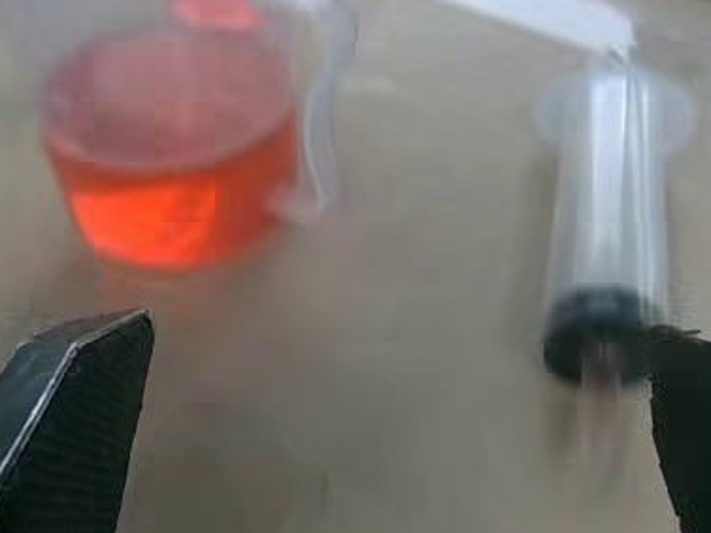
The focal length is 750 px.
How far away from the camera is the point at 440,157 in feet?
0.91

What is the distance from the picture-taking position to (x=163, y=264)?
231 millimetres

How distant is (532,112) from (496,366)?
0.434 ft

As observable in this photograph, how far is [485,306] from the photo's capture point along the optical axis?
0.22 meters

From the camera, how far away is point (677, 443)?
0.09 metres

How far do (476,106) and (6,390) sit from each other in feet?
0.84

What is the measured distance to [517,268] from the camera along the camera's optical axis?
0.23 meters

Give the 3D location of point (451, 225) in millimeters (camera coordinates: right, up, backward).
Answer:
(32, 13, -247)

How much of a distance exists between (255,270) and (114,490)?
0.492 ft

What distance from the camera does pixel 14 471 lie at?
2.37 inches

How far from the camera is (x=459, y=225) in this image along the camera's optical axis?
0.25 metres

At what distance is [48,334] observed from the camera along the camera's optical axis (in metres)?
0.08

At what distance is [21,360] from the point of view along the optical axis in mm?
75

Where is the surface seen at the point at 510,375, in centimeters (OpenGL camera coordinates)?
(4.2, -3.0, -20.3)

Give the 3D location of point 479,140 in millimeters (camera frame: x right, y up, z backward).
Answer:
(47, 47, -284)
